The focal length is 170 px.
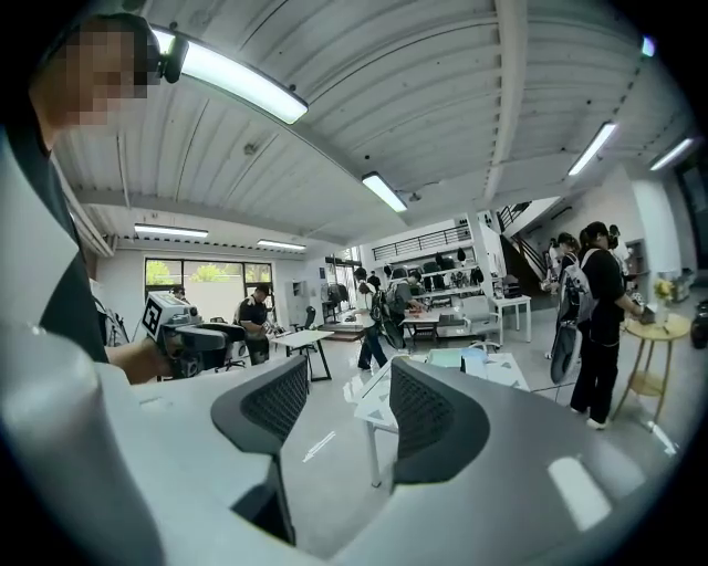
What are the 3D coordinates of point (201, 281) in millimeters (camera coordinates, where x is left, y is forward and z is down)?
(3985, 3576, -9)

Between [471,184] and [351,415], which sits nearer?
[351,415]

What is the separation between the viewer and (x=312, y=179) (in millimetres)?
2062

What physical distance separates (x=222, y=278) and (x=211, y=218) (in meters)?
2.538

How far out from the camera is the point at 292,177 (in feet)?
6.361

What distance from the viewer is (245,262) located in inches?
179.19

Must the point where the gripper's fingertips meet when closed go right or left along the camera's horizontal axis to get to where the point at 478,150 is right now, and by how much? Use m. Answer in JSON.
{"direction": "right", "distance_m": 1.693}

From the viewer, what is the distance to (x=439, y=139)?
1.479 metres

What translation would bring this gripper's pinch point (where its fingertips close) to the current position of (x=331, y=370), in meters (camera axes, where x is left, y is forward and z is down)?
(0.360, 2.611, 1.507)

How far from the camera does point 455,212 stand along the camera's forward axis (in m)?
3.230

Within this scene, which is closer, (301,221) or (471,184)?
(471,184)

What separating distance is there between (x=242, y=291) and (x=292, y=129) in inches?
182.18

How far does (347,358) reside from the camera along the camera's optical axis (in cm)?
313.3

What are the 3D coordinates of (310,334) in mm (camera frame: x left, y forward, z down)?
(629, 2411, 791)

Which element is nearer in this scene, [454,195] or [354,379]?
[354,379]

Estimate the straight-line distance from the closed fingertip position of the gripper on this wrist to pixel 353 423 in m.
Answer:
1.938

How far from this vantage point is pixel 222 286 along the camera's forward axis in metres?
4.013

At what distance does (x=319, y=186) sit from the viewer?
7.361 ft

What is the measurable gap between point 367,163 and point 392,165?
1.139 ft

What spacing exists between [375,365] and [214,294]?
443.8cm

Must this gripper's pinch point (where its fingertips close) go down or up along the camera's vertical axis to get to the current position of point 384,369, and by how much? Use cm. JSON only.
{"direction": "down", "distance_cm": 50.5}

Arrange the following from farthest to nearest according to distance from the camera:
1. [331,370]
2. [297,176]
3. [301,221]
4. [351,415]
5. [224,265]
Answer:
[224,265]
[301,221]
[331,370]
[297,176]
[351,415]

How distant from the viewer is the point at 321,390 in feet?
6.962

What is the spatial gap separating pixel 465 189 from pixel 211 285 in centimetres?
635.6

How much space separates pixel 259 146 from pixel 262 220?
171.3 centimetres

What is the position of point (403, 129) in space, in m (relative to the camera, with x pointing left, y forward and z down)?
(-0.532, 1.362, -1.591)

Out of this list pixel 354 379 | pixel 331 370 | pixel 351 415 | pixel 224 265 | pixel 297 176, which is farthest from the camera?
pixel 224 265
